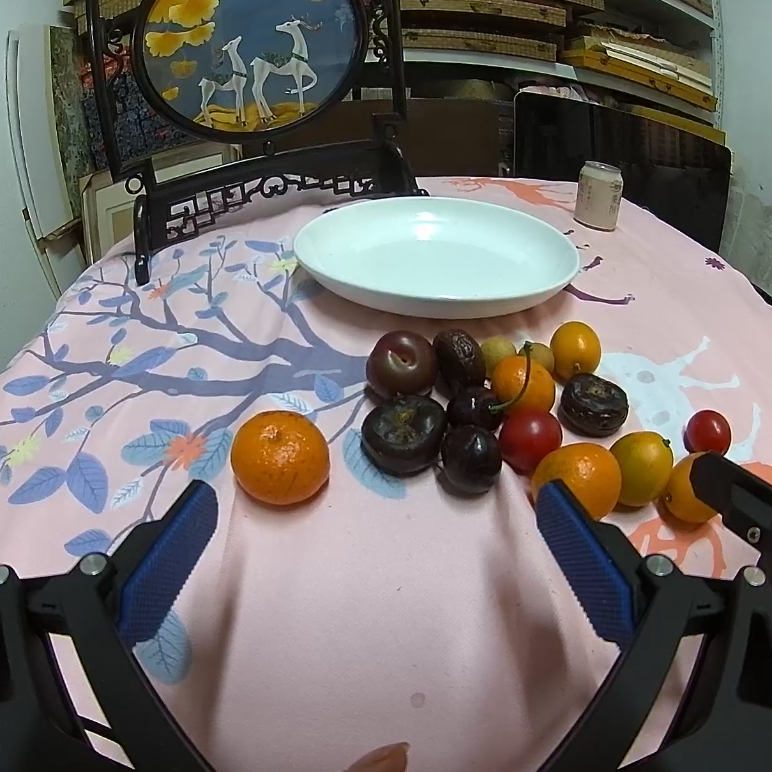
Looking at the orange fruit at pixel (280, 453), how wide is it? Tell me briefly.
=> The estimated width of the orange fruit at pixel (280, 453) is 4.4 centimeters.
